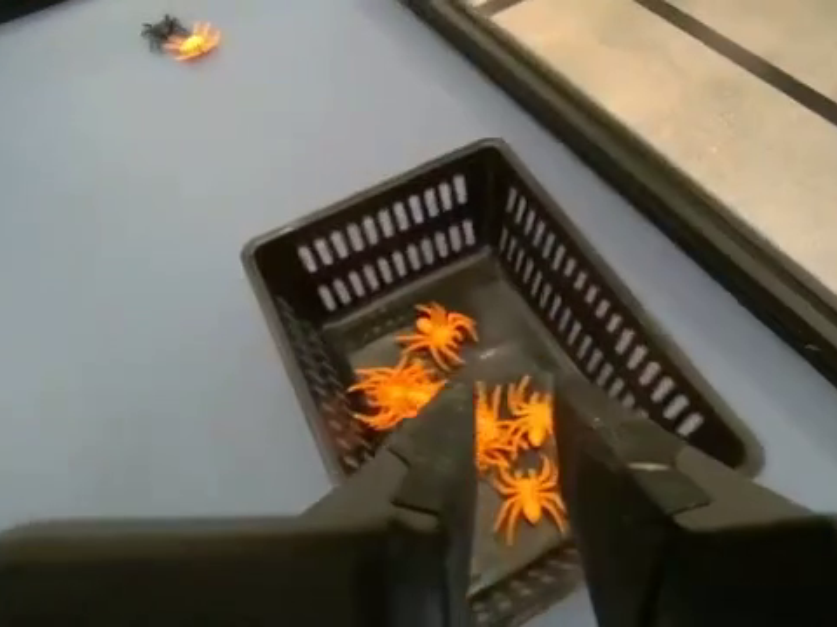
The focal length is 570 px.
Relative to the tiny orange spider trinket seen at (442, 324), does the black spider seen at (157, 32) belong to the foreground or the background of the shot?
Options: the background | the foreground
the background
If the black spider seen at (157, 32) were nudged slightly rightward in the image, would it get farther sideways from the tiny orange spider trinket seen at (442, 324)?
Options: yes | no
no
If objects are stored in an array ordered by image column, with index 0 at the left, which gets the last index: the tiny orange spider trinket seen at (442, 324) or the black spider seen at (157, 32)?
Options: the tiny orange spider trinket | the black spider
the tiny orange spider trinket
